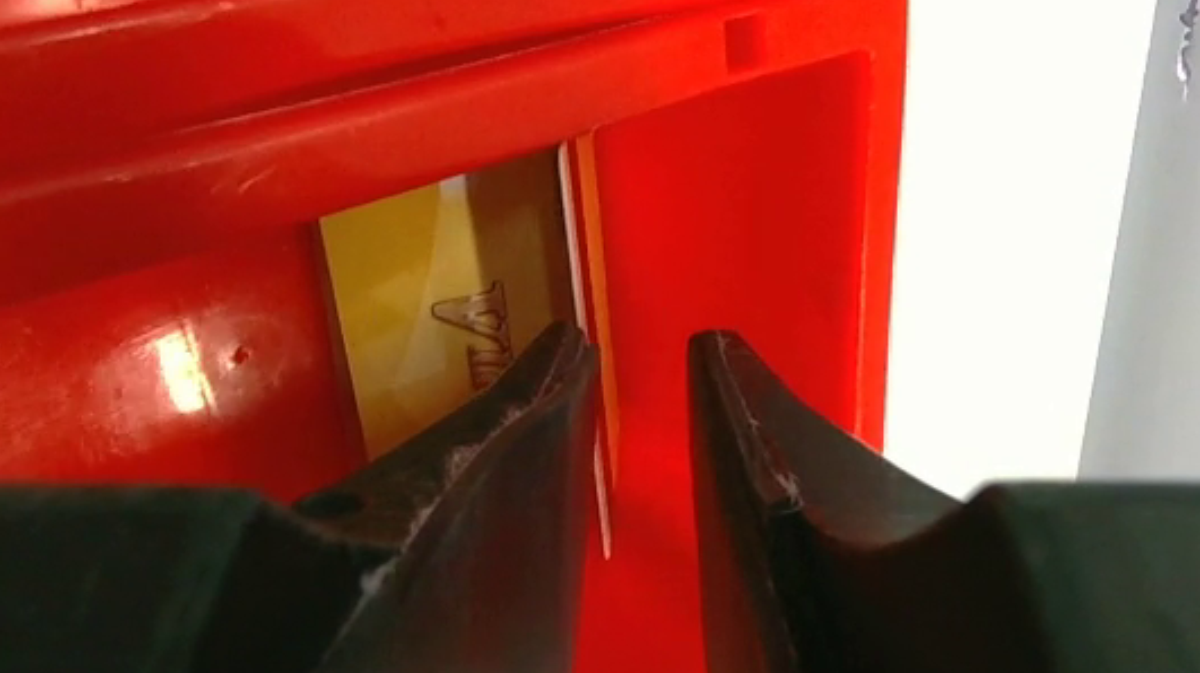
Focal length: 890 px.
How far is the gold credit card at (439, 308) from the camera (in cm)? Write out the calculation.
True span ≈ 4.7 cm
Endpoints: (343, 333), (568, 277)
Span in the image = √((568 - 343)² + (333 - 277)²) = 232 px
Distance from the camera = focal length · true span / span in the image = 890 · 4.7 / 232 = 18.0 cm
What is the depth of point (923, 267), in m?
0.30
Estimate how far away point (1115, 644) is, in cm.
3.0
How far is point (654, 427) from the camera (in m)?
0.20
